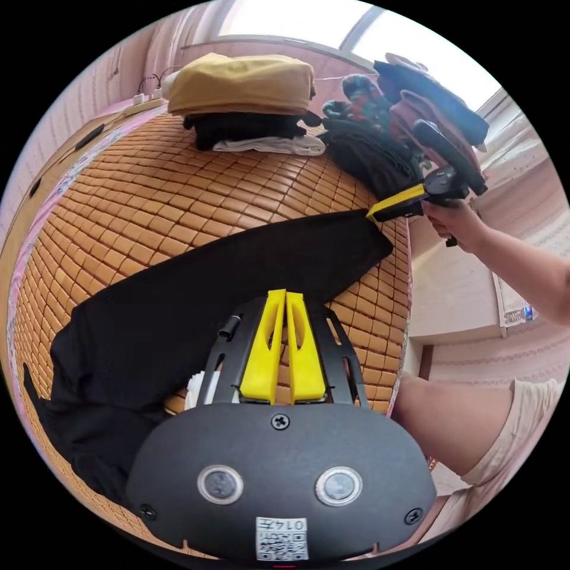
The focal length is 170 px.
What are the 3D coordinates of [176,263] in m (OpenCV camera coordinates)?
(-0.167, -0.041, 0.218)

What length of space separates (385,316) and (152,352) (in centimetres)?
41.0

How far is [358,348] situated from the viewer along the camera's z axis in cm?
27.0

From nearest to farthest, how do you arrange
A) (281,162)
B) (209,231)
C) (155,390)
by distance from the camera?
(155,390) → (209,231) → (281,162)

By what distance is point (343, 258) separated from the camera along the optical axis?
0.304 meters

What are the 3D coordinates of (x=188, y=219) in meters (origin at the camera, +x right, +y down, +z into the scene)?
(-0.174, -0.125, 0.248)

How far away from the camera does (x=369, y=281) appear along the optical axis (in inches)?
12.52

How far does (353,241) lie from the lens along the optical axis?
32.3 cm

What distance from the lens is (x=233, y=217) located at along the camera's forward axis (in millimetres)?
271

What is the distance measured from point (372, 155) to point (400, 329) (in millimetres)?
467

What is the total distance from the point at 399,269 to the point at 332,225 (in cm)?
20.6

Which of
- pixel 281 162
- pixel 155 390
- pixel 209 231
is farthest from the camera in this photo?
pixel 281 162

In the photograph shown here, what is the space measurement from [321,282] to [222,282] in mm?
158

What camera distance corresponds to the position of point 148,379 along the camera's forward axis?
0.162m

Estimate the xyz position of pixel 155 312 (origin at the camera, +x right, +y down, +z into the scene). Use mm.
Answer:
(-188, 31, 192)

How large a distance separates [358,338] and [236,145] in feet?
1.702

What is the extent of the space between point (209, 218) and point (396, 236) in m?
0.460

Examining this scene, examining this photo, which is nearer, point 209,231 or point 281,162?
point 209,231

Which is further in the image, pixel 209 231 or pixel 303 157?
pixel 303 157

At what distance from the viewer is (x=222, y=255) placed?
0.243 meters

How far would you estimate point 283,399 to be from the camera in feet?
0.692

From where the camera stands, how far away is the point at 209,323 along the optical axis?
0.691ft
